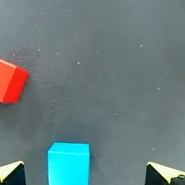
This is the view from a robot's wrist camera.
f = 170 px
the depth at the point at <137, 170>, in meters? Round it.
0.14

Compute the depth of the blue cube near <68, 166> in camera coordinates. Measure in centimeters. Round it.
11

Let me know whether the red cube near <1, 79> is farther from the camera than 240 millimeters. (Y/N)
N.

